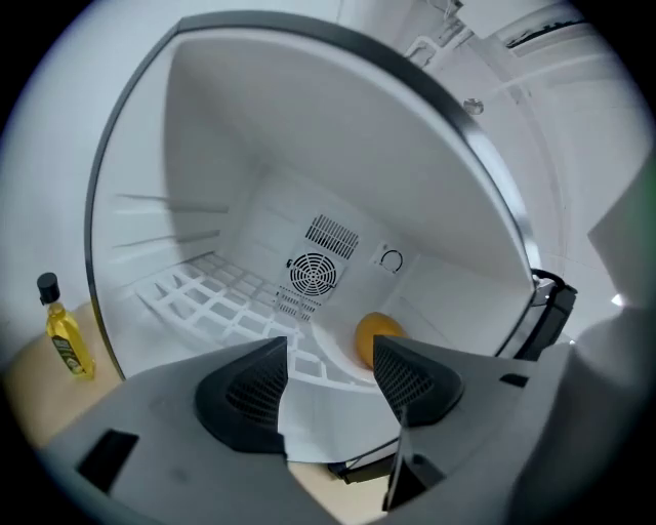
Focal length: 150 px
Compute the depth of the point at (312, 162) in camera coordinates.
Close to 15.6 cm.

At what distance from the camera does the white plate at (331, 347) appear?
18.5 cm, roughly.

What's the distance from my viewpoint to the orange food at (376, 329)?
Close to 17.6 cm.

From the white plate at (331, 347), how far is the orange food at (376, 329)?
That's roughly 6.2 cm.

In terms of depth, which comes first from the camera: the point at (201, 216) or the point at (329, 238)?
The closer one is the point at (201, 216).

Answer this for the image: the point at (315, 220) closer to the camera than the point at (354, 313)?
yes

